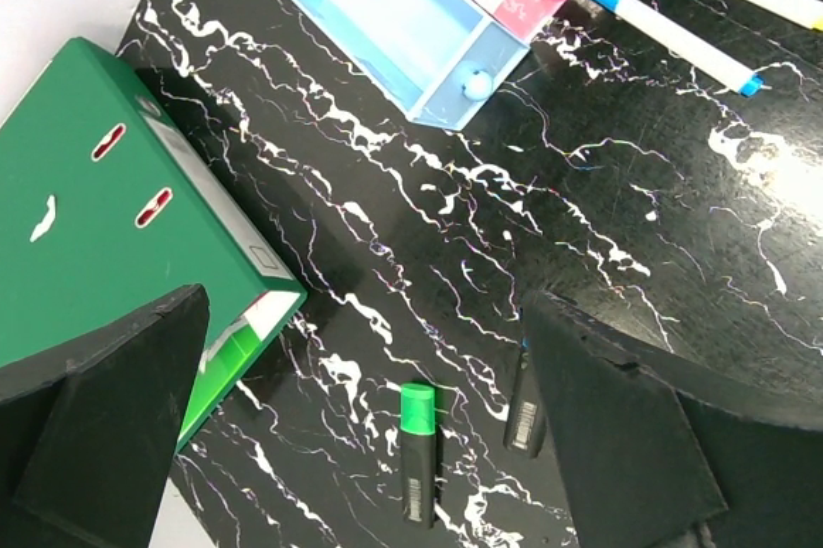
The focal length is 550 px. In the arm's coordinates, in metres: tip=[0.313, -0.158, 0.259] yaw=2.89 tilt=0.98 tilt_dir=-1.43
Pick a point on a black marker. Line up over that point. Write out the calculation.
Black marker: at (524, 407)
Spot straight below the gripper: (553, 258)
Offset right in the image: about -0.014 m
Offset up in the image: about -0.098 m
Image right, in the arm's axes = (cos(yaw), sin(yaw)) = (cos(2.89), sin(2.89)) = (-0.969, 0.249)
Image up, in the arm's axes = (-sin(yaw), cos(yaw)) = (-0.249, -0.969)
Move = offset right * image right + offset up * image up = -0.014 * (-0.969, 0.249) + (-0.098) * (-0.249, -0.969) = (0.038, 0.091) m
Target = tip + move = (0.313, -0.158) + (0.038, 0.091) = (0.351, -0.067) m
Length of the move = sqrt(0.038^2 + 0.091^2) = 0.099 m
Already lined up (within 0.02 m)? 0.099 >= 0.02, so no
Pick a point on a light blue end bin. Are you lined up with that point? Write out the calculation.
Light blue end bin: at (391, 14)
Spot straight below the gripper: (553, 258)
Offset right in the image: about -0.119 m
Offset up in the image: about 0.180 m
Image right, in the arm's axes = (cos(yaw), sin(yaw)) = (cos(2.89), sin(2.89)) = (-0.969, 0.249)
Image up, in the arm's axes = (-sin(yaw), cos(yaw)) = (-0.249, -0.969)
Move = offset right * image right + offset up * image up = -0.119 * (-0.969, 0.249) + 0.180 * (-0.249, -0.969) = (0.070, -0.204) m
Target = tip + move = (0.313, -0.158) + (0.070, -0.204) = (0.383, -0.362) m
Length of the move = sqrt(0.070^2 + (-0.204)^2) = 0.216 m
Lined up (within 0.02 m)? 0.216 >= 0.02, so no
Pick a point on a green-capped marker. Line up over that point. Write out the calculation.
Green-capped marker: at (415, 446)
Spot straight below the gripper: (553, 258)
Offset right in the image: about -0.092 m
Offset up in the image: about -0.139 m
Image right, in the arm's axes = (cos(yaw), sin(yaw)) = (cos(2.89), sin(2.89)) = (-0.969, 0.249)
Image up, in the arm's axes = (-sin(yaw), cos(yaw)) = (-0.249, -0.969)
Move = offset right * image right + offset up * image up = -0.092 * (-0.969, 0.249) + (-0.139) * (-0.249, -0.969) = (0.124, 0.112) m
Target = tip + move = (0.313, -0.158) + (0.124, 0.112) = (0.437, -0.046) m
Length of the move = sqrt(0.124^2 + 0.112^2) = 0.167 m
Already lined up (within 0.02 m)? 0.167 >= 0.02, so no
